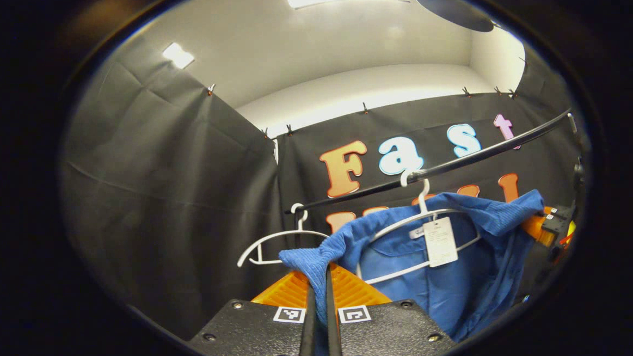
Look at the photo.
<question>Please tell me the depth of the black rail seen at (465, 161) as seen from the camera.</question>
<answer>0.7 ft</answer>
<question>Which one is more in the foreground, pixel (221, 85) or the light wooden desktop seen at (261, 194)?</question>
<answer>No light wooden desktop visible</answer>
